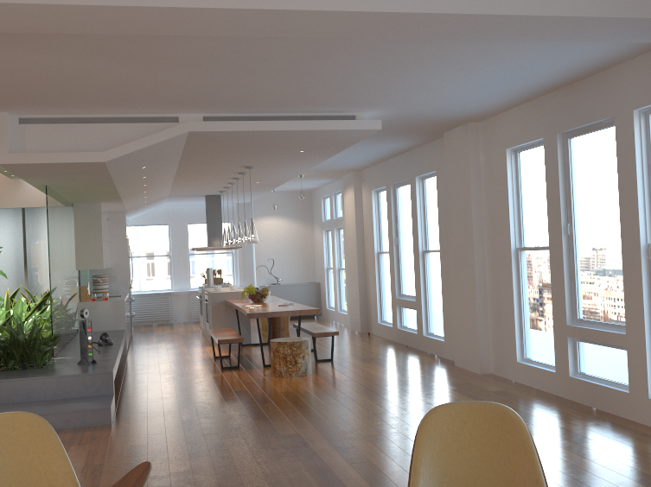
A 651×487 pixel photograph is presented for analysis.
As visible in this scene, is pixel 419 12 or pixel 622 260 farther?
pixel 622 260

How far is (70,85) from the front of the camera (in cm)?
564

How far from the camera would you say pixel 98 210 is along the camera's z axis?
11.3m

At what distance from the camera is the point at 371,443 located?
218 inches

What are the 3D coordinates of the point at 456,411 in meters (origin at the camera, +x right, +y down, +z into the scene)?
(0.55, 0.70, 3.22)

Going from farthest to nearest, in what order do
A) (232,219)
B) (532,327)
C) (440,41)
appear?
1. (232,219)
2. (532,327)
3. (440,41)

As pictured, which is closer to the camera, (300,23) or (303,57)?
(300,23)

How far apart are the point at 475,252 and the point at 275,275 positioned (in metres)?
8.68

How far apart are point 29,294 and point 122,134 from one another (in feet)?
17.5

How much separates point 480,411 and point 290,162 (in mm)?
6711

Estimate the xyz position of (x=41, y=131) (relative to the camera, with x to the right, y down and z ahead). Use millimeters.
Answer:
(-2487, -979, 6676)

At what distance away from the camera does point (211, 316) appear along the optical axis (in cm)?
1194

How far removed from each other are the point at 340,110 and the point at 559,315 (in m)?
2.72

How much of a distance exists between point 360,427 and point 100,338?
4463 millimetres

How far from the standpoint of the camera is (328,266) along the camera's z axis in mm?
15805

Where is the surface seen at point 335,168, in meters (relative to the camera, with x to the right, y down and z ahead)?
(0.17, -1.20, 12.28)

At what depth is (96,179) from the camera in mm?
8034

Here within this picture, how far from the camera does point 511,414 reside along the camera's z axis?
316cm

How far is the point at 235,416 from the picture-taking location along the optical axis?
665 centimetres

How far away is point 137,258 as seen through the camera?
1646cm

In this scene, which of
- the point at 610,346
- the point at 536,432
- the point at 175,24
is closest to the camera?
the point at 175,24

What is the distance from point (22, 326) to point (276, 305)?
3.33 meters

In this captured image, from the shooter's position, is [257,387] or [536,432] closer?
[536,432]
